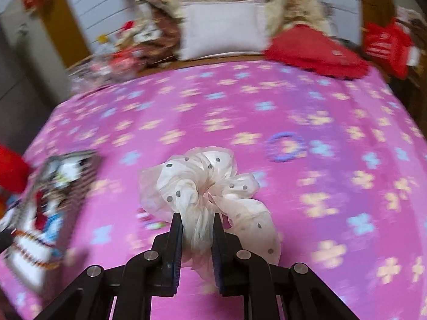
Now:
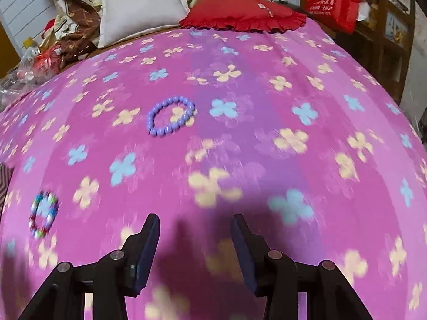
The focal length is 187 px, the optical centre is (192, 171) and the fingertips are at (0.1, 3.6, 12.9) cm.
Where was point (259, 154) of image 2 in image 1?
[345, 186]
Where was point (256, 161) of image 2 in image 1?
[344, 191]
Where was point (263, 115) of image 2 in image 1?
[346, 158]
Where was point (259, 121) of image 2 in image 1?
[344, 162]
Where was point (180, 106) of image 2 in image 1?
[292, 141]
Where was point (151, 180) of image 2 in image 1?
[279, 194]
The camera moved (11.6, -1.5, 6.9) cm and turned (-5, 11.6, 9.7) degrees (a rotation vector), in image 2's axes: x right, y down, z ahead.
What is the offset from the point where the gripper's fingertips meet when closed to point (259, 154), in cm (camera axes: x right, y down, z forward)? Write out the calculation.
Same point in image 1: (345, 186)
Lens distortion: too large to triangulate
Depth ≈ 19.0 cm
Right of the camera ≈ 7.1 cm
Down from the camera ≈ -1.8 cm
From the fingertips = (right, down, depth) − fingertips = (7.1, -1.8, 19.0) − (0.1, 3.6, 12.9) = (7.0, -5.4, 6.1) cm
Between the fingers? no
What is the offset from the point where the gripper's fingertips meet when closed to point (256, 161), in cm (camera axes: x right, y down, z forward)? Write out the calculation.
Same point in image 1: (344, 191)
Lens distortion: too large to triangulate
Depth ≈ 18.6 cm
Right of the camera ≈ 6.6 cm
Down from the camera ≈ -1.1 cm
From the fingertips = (right, down, depth) − fingertips = (6.6, -1.1, 18.6) − (0.1, 3.6, 12.9) = (6.5, -4.7, 5.7) cm
Between the fingers? no
